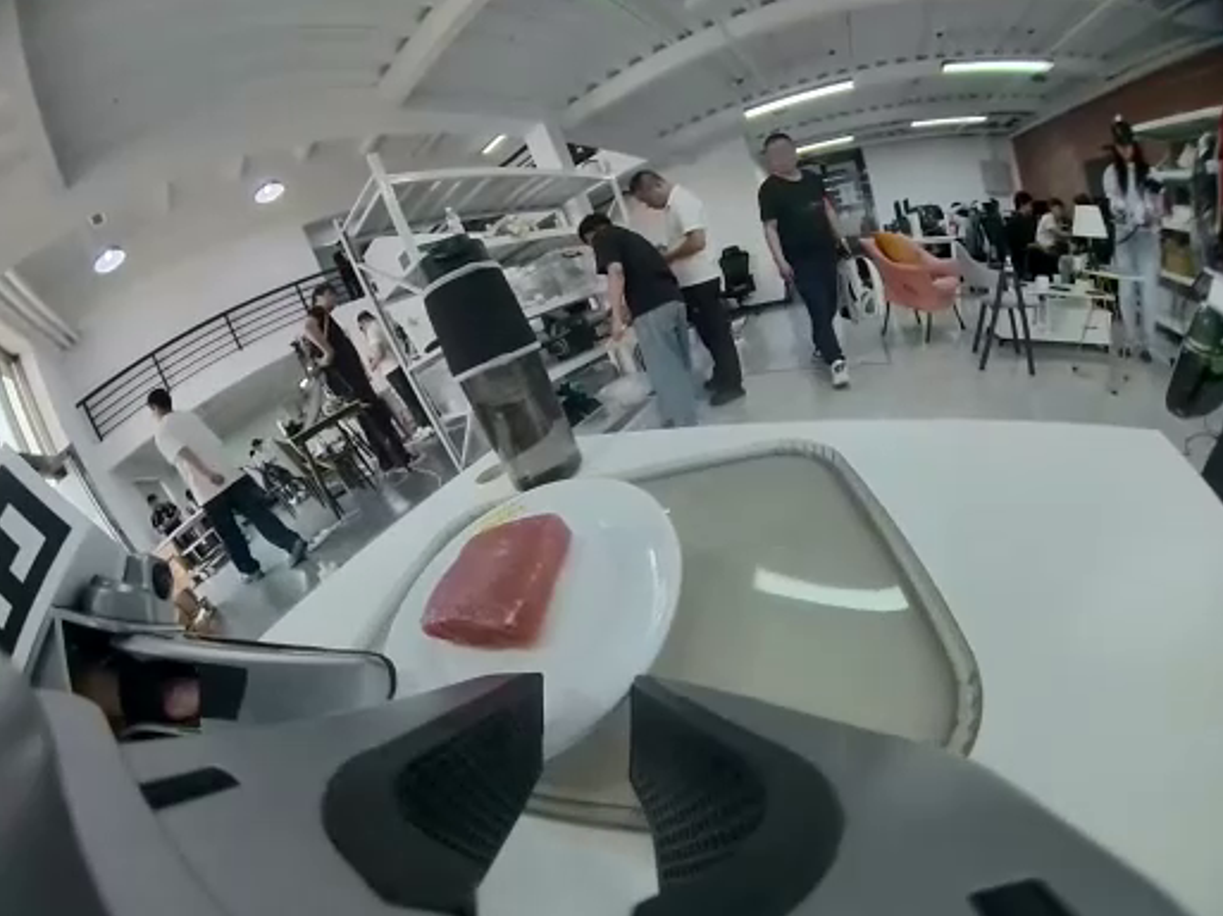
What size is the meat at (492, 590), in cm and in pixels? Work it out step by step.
Actual size ≈ 5.6 cm
Endpoints: (474, 646), (516, 521)
Apparent size = √((516 - 474)² + (646 - 521)²) = 132 px
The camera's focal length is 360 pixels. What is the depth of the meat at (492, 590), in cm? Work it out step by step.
Distance from the camera = focal length · actual size / apparent size = 360 · 5.6 / 132 = 15.3 cm
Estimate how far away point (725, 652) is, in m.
0.152
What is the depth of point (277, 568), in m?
2.252
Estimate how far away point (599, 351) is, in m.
2.362
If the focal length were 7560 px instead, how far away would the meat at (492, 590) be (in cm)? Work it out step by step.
Distance from the camera = focal length · actual size / apparent size = 7560 · 5.6 / 132 = 320.7 cm
